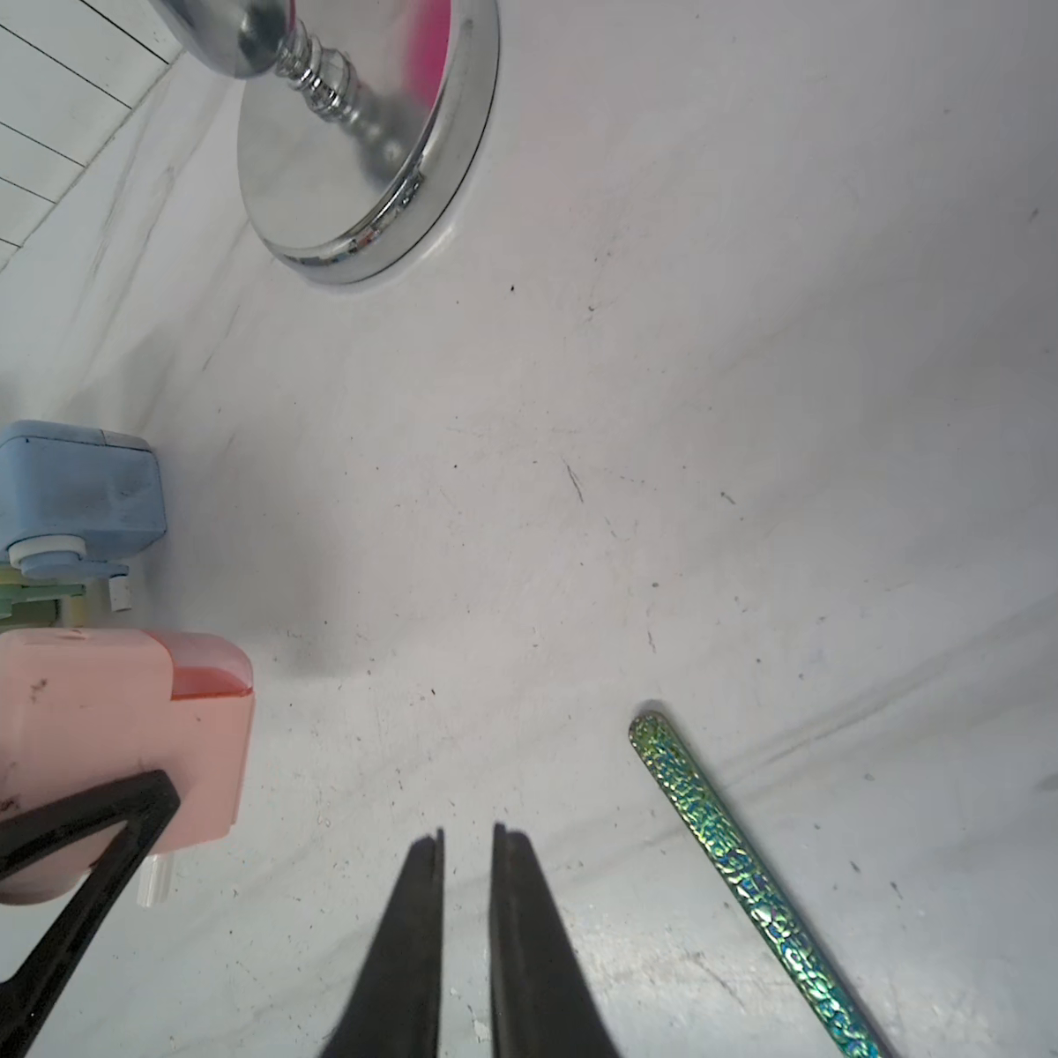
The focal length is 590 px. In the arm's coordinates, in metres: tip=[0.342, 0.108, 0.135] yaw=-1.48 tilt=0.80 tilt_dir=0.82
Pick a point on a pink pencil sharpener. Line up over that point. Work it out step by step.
Pink pencil sharpener: at (105, 733)
Where the gripper would land: (681, 731)
Error right in the picture: about -0.154 m
Error up in the picture: about -0.002 m
Picture right, in the arm's axes = (cos(yaw), sin(yaw)) = (cos(-1.48), sin(-1.48)) = (0.091, -0.996)
Picture up, in the arm's axes = (-sin(yaw), cos(yaw)) = (0.996, 0.091)
Move = error right * picture right + error up * picture up = -0.154 * (0.091, -0.996) + (-0.002) * (0.996, 0.091) = (-0.016, 0.153) m
Target = tip + move = (0.342, 0.108) + (-0.016, 0.153) = (0.326, 0.261) m
Distance to move = sqrt((-0.016)^2 + 0.153^2) = 0.154 m
Lined up to begin with (within 0.02 m)? 0.154 >= 0.02, so no
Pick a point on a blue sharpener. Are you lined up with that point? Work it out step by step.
Blue sharpener: at (71, 495)
Where the gripper would land: (681, 731)
Error right in the picture: about -0.308 m
Error up in the picture: about 0.089 m
Picture right, in the arm's axes = (cos(yaw), sin(yaw)) = (cos(-1.48), sin(-1.48)) = (0.091, -0.996)
Picture up, in the arm's axes = (-sin(yaw), cos(yaw)) = (0.996, 0.091)
Move = error right * picture right + error up * picture up = -0.308 * (0.091, -0.996) + 0.089 * (0.996, 0.091) = (0.061, 0.315) m
Target = tip + move = (0.342, 0.108) + (0.061, 0.315) = (0.403, 0.423) m
Distance to move = sqrt(0.061^2 + 0.315^2) = 0.321 m
Lined up (within 0.02 m)? 0.321 >= 0.02, so no
